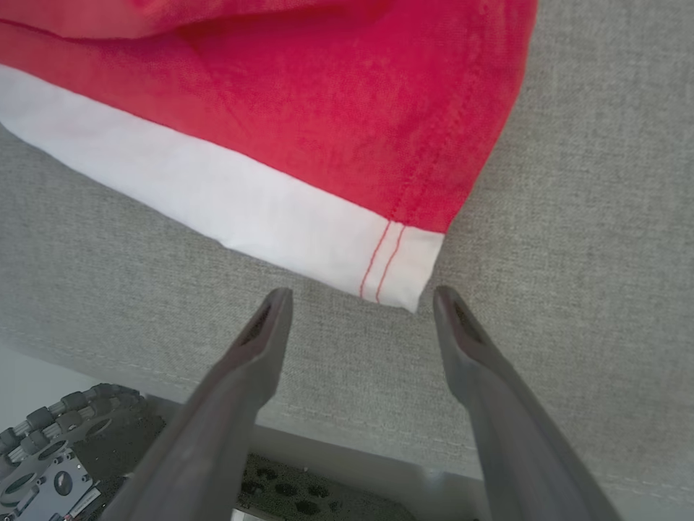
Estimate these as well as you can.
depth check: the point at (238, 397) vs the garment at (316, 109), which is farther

garment at (316, 109)

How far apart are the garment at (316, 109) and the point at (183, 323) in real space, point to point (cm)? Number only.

9.7

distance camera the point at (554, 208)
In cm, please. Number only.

10.0

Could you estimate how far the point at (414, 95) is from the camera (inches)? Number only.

3.9

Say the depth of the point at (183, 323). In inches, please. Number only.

5.7

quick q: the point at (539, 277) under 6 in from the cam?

yep

